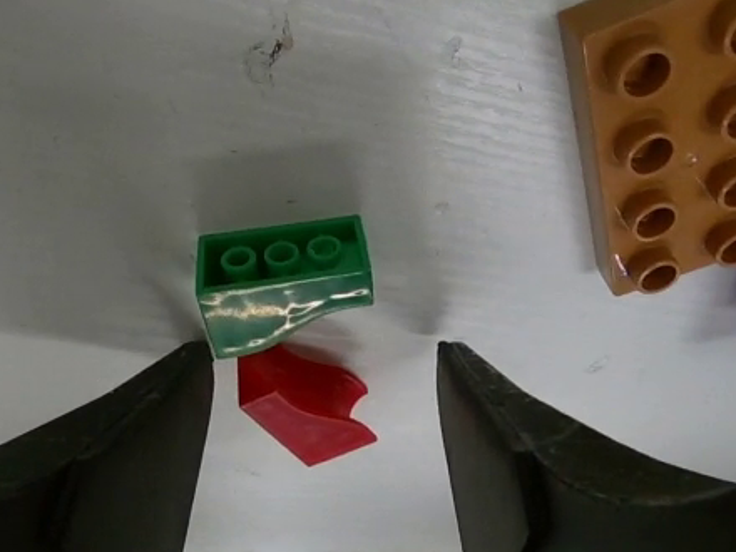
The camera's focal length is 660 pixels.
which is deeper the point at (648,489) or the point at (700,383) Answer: point at (700,383)
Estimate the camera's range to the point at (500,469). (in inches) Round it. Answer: 3
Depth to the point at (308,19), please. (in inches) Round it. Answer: 4
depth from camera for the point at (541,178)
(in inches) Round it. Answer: 5
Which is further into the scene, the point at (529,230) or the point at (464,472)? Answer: point at (529,230)
